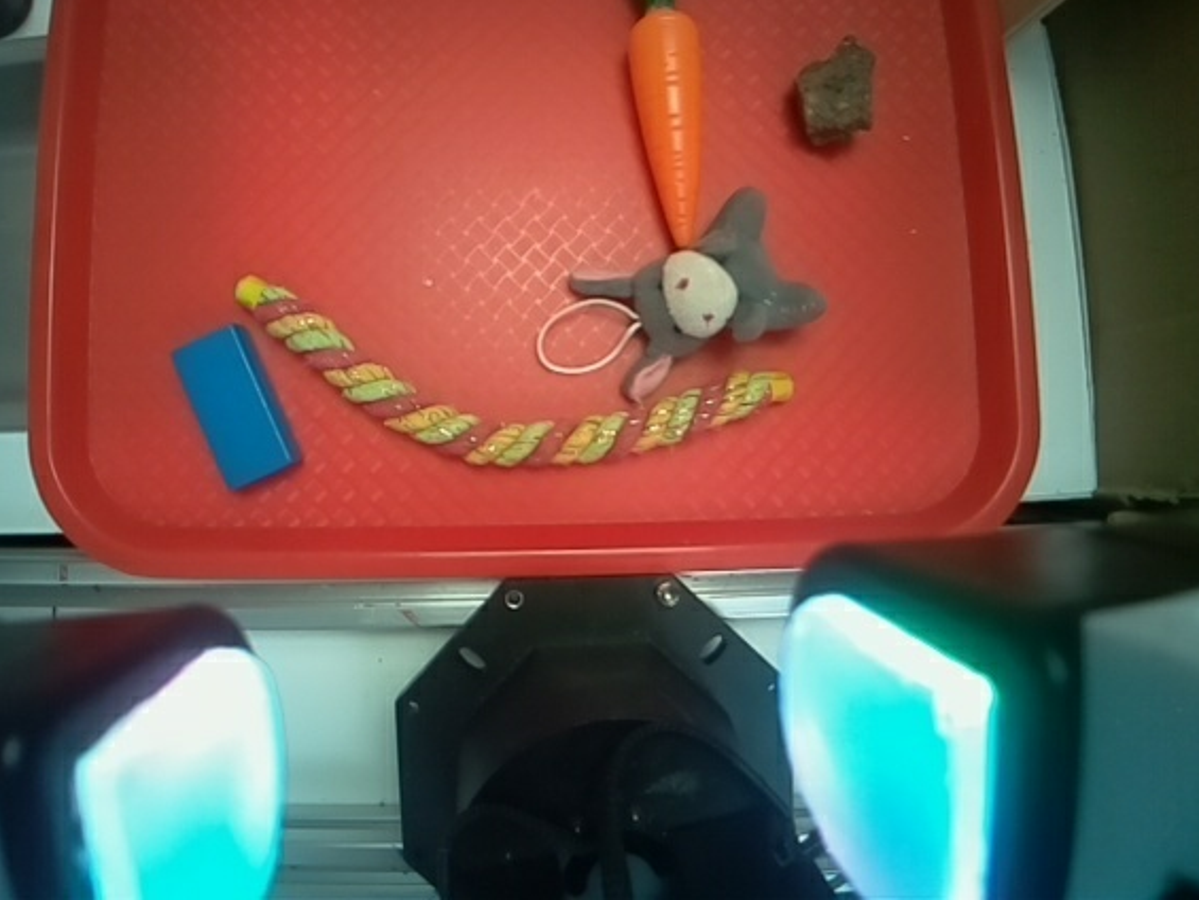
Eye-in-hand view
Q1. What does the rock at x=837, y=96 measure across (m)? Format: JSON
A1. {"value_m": 0.031}

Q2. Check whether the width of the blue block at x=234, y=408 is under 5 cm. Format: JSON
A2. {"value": true}

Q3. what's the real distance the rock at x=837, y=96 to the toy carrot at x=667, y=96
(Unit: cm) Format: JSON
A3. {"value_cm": 6.8}

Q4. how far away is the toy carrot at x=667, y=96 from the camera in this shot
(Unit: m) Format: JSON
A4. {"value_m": 0.277}

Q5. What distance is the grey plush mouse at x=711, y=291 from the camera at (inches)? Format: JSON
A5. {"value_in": 10.0}

